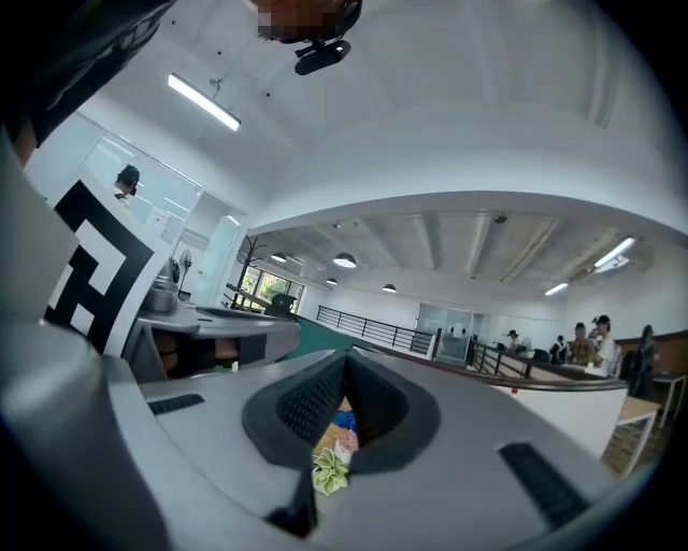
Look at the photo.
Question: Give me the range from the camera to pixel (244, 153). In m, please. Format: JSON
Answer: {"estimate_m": 2.446}

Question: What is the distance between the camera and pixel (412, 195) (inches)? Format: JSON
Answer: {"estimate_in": 43.1}

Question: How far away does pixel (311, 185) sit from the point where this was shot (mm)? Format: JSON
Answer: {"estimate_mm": 1995}

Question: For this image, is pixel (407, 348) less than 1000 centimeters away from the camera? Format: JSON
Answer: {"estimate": true}

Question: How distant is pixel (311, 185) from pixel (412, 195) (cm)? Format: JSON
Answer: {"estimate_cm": 144.0}

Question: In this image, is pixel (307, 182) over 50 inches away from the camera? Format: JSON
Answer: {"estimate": true}

